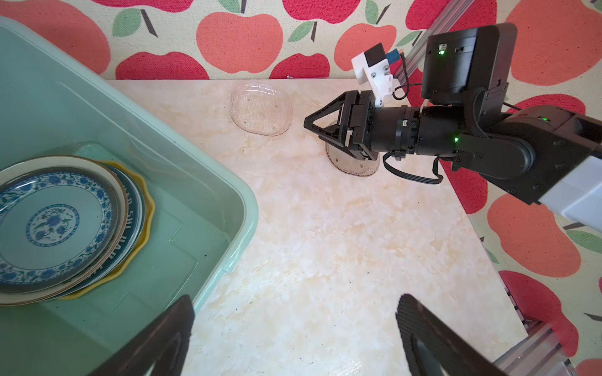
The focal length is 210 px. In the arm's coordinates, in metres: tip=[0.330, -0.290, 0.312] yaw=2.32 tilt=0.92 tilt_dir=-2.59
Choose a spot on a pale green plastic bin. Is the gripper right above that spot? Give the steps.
Pale green plastic bin: pixel (63, 112)
Going straight down, the gripper lands at: (250, 292)
Error right in the image ≈ -0.287 m
Error up in the image ≈ 0.220 m
Image right, in the arm's axes = (cos(yaw), sin(yaw)) = (cos(2.32), sin(2.32)) = (-0.681, 0.732)
Image up, in the arm's axes = (-sin(yaw), cos(yaw)) = (-0.732, -0.681)
Move = error right * image right + error up * image up = -0.287 * (-0.681, 0.732) + 0.220 * (-0.732, -0.681) = (0.034, -0.360) m
New position = tip + move = (0.330, -0.290) + (0.034, -0.360) = (0.364, -0.650) m
Distance to move = sqrt(0.034^2 + (-0.360)^2) = 0.362 m
Lined up (within 0.02 m)? 0.362 >= 0.02, so no
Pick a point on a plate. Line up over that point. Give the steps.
Plate: pixel (66, 187)
Going straight down, the gripper lands at: (250, 292)
Error right in the image ≈ -0.275 m
Error up in the image ≈ 0.132 m
Image right, in the arm's axes = (cos(yaw), sin(yaw)) = (cos(2.32), sin(2.32)) = (-0.681, 0.732)
Image up, in the arm's axes = (-sin(yaw), cos(yaw)) = (-0.732, -0.681)
Move = error right * image right + error up * image up = -0.275 * (-0.681, 0.732) + 0.132 * (-0.732, -0.681) = (0.091, -0.291) m
New position = tip + move = (0.330, -0.290) + (0.091, -0.291) = (0.421, -0.581) m
Distance to move = sqrt(0.091^2 + (-0.291)^2) = 0.305 m
Already lined up (within 0.02 m)? 0.305 >= 0.02, so no
